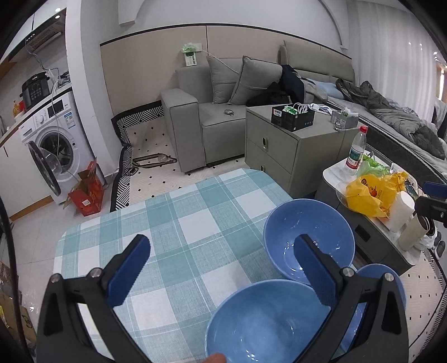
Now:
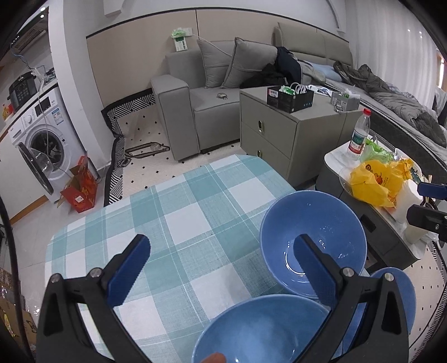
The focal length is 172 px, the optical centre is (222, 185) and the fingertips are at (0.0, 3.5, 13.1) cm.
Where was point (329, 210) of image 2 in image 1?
[323, 216]
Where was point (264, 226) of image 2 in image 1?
[267, 229]
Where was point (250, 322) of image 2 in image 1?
[253, 309]
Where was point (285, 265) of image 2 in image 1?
[286, 264]
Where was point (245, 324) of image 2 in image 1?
[248, 311]
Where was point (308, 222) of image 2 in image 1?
[305, 226]
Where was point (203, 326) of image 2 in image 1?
[211, 315]
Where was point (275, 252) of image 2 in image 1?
[277, 252]
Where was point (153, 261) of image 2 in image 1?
[167, 258]
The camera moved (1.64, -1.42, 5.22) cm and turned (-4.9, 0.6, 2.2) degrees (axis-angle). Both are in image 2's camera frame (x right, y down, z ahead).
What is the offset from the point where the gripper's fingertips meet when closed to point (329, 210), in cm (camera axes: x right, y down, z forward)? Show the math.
In image 1: (323, 216)
Lens distortion: too large to triangulate
Depth ≈ 24.3 cm
Right of the camera ≈ 17.8 cm
Down from the camera ≈ 4.0 cm
From the fingertips = (right, down, depth) − fingertips = (17.8, 4.0, 24.3) − (0.0, 3.5, 13.1) = (17.8, 0.5, 11.2) cm
Would the fingertips close on that exact spot? no
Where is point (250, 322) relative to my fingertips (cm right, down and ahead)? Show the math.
In image 1: (253, 309)
Lens distortion: too large to triangulate
Depth ≈ 16.9 cm
Right of the camera ≈ 3.7 cm
Down from the camera ≈ 17.9 cm
From the fingertips = (right, down, depth) − fingertips = (3.7, 17.9, 16.9) − (0.0, 3.5, 13.1) = (3.7, 14.4, 3.8) cm
Would the fingertips close on that exact spot? no
